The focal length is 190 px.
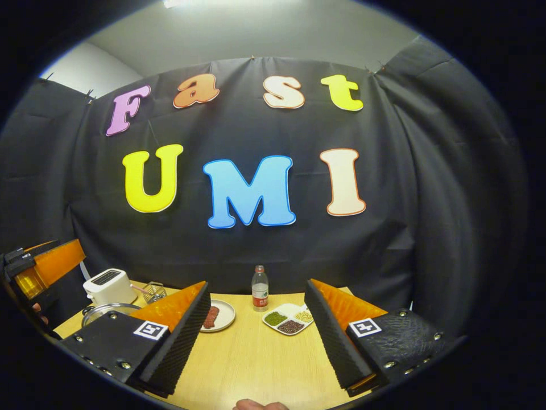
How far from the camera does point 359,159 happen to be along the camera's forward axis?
70.6cm

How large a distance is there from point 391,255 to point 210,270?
0.792 m

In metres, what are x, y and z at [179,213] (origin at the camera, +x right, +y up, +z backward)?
(-0.385, -0.038, -0.685)

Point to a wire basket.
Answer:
[151,292]

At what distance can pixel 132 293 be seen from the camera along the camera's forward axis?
51.2 centimetres

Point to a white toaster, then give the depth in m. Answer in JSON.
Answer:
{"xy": [108, 286], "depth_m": 0.385}

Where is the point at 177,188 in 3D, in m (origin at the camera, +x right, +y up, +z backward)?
(-0.397, 0.079, -0.684)

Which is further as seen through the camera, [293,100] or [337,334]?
[293,100]

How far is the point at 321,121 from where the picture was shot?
716 millimetres

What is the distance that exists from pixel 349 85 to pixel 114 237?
148.4 cm

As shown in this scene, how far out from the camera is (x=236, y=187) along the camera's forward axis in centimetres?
69.8

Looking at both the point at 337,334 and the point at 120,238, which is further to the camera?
the point at 120,238

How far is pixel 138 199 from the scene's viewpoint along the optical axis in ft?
2.130

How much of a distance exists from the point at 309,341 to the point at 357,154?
0.808 m

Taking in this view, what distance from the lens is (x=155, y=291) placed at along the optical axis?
55.5 cm

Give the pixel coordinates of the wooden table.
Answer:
(253,359)

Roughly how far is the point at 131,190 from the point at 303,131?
0.823 meters

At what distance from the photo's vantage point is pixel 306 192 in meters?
0.707

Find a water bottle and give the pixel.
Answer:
(260, 287)

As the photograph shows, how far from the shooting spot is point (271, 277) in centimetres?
69.9
